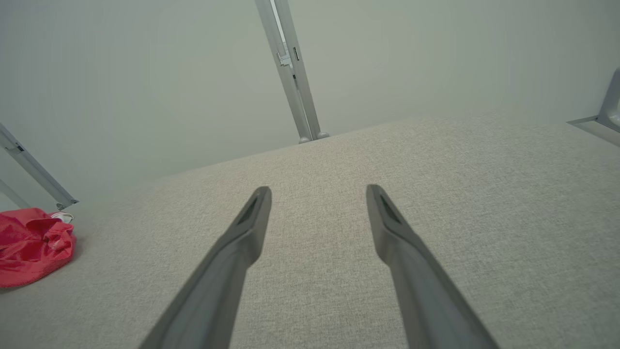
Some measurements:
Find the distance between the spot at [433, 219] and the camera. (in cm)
Close to 23.4 cm.
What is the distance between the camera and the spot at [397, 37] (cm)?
Depth: 64.3 cm.
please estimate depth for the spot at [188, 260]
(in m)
0.271 m, roughly.
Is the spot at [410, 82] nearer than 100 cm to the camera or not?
Yes.
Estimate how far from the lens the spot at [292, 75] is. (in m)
Estimated at 0.701 m.
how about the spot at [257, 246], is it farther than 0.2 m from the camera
No.
